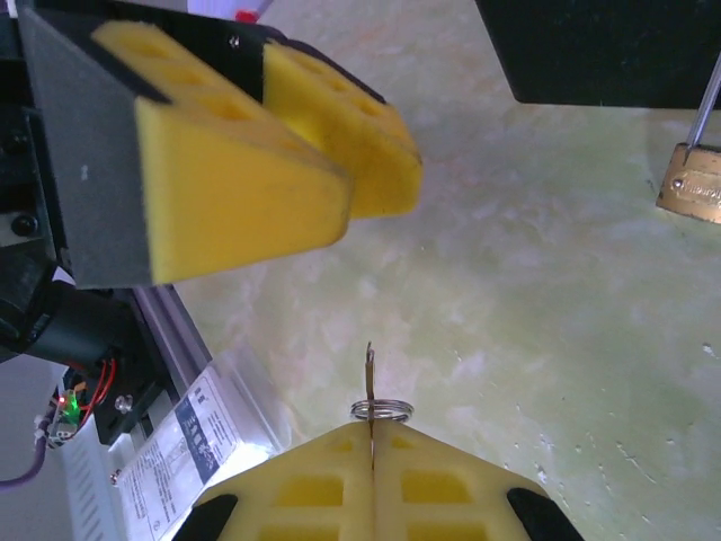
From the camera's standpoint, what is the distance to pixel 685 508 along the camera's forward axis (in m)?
0.141

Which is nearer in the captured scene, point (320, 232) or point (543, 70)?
point (320, 232)

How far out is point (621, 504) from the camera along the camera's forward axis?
15.0 cm

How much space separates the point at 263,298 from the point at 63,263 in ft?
0.649

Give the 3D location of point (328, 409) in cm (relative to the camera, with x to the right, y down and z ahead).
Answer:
(-1.9, 7.4, 23.5)

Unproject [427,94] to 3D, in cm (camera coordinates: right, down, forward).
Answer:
(4.5, -12.5, 30.9)

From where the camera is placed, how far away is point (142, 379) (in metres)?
0.327

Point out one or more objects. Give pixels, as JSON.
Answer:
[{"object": "key", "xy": [370, 375]}]

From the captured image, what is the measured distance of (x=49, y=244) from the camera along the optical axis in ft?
0.371

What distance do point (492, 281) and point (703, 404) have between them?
0.310 ft

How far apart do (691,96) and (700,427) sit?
5.60 inches

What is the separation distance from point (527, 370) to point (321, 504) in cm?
13.9

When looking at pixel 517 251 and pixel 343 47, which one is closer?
pixel 517 251

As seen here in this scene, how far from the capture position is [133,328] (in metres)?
0.368

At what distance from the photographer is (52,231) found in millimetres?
109

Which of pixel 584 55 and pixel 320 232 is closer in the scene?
pixel 320 232

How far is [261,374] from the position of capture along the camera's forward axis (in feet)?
0.897

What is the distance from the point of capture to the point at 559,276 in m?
0.199
